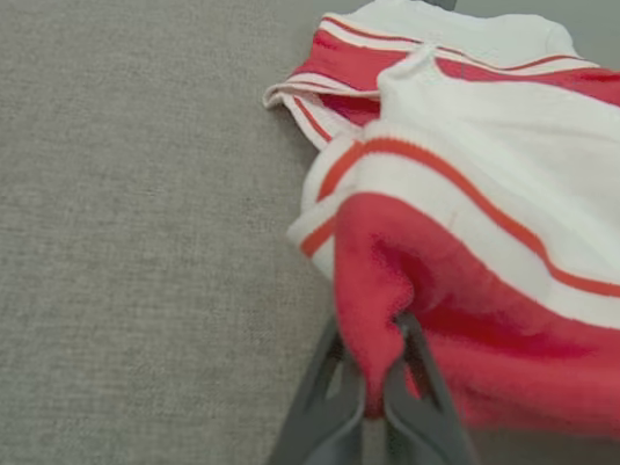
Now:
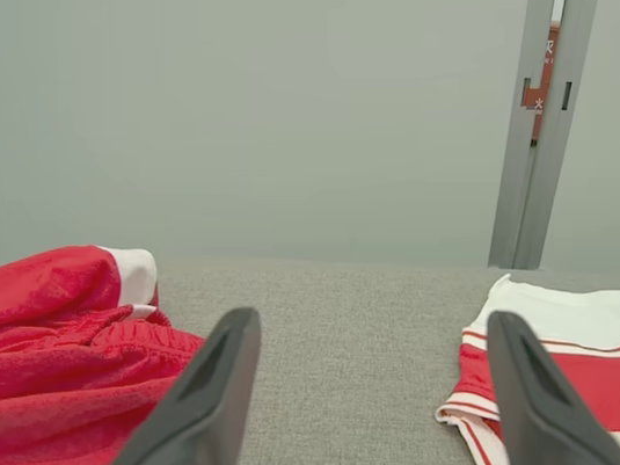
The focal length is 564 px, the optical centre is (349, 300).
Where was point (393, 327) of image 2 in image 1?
[230, 30]
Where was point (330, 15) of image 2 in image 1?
out of view
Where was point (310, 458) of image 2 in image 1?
[55, 174]
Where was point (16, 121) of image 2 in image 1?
out of view
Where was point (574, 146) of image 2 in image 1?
out of view
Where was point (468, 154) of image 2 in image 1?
out of view
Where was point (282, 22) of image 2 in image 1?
out of view
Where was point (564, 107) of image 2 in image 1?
out of view
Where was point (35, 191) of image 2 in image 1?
out of view
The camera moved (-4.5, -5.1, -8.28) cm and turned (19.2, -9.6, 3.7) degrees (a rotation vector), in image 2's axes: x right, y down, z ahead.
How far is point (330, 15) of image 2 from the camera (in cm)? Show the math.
Same point in image 1: out of view, so can't triangulate
Estimated depth: about 67.9 cm
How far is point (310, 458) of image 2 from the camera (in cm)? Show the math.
Same point in image 1: (55, 174)
Lens distortion: small
With the camera's turn undone = (55, 174) rotated by (-19.2, 9.6, -3.7) degrees = (169, 382)
Parallax in x = 169 - 310 = -141 px
Pixels from centre = 169 - 349 = -180 px
Depth = (focal length * move right - pixels from centre * move ahead) / parallax = (564 * (-4.5) - (-180) * (-8.28)) / (-141) = (-2538 - 1490.4) / (-141) = -4028.4 / (-141) = 28.6 cm
